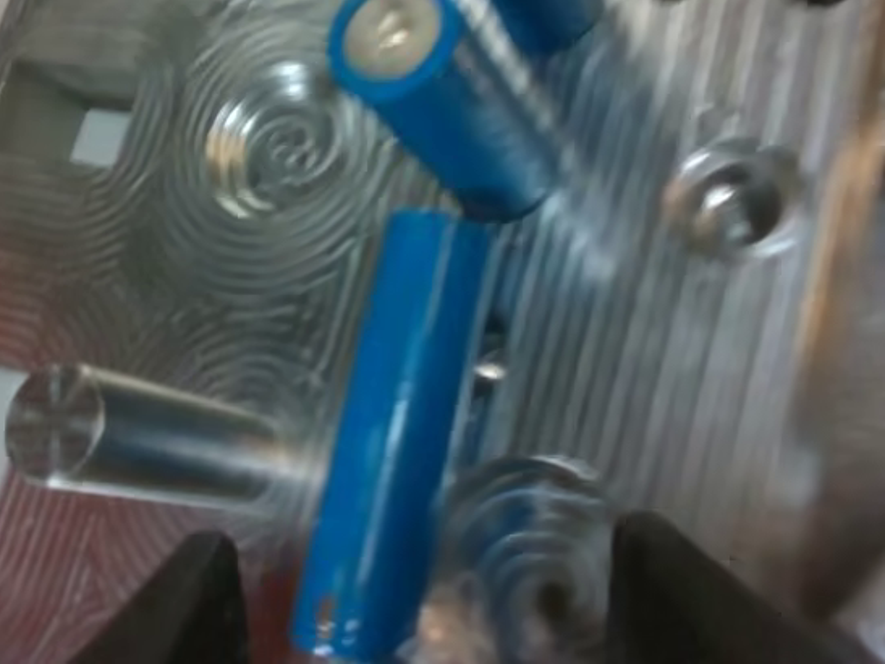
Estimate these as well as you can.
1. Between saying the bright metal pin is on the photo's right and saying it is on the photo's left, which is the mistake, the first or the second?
The first.
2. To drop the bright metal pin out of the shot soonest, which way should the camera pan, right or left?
Right.
